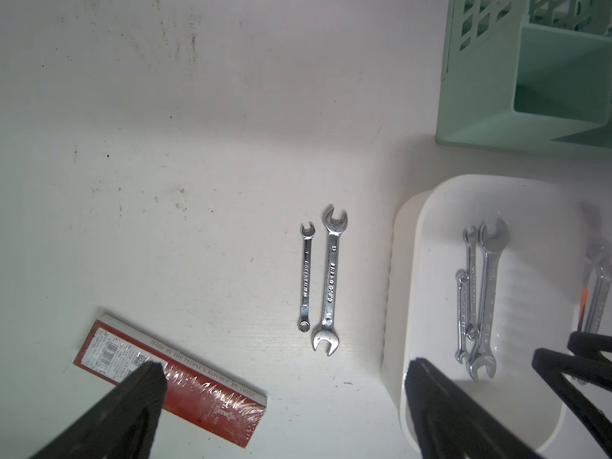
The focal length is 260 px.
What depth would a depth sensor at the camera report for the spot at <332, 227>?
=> 28.0 centimetres
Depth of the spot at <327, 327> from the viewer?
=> 28.9 centimetres
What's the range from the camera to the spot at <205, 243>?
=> 26.5 centimetres
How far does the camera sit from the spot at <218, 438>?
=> 27.9 centimetres
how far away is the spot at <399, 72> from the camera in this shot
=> 28.5 centimetres
